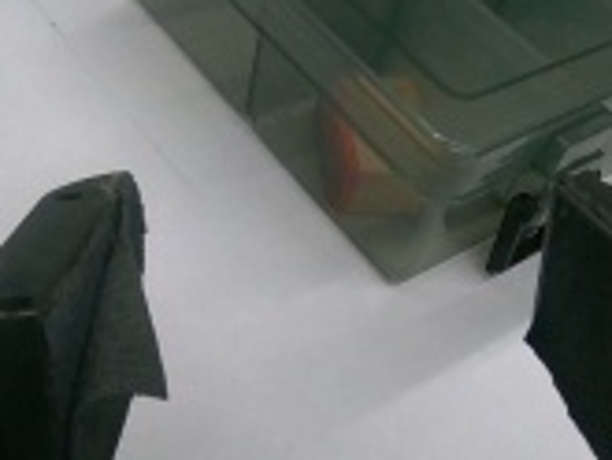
point (261, 387) camera depth	17.0 cm
less depth (point (283, 443) vs point (287, 146))	Point (283, 443)
point (250, 447) distance from lens	16.0 cm
point (376, 24) depth (from camera)	18.2 cm
Euclidean distance point (287, 146) to point (250, 447)	8.2 cm
distance from camera to point (428, 424)	17.3 cm
point (446, 194) depth from viewpoint	16.7 cm
distance between point (446, 194) and point (376, 24)	4.3 cm
